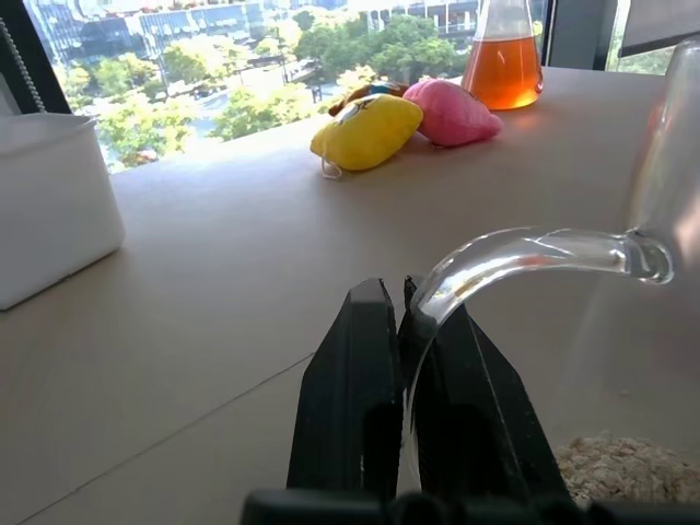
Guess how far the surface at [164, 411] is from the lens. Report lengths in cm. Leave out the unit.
20.1
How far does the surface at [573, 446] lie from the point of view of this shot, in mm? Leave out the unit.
139
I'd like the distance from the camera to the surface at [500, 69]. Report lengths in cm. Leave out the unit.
52.5
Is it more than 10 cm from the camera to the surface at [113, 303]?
Yep.
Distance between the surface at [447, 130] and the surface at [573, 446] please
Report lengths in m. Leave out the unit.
0.377
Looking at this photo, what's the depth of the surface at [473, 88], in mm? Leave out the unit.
558
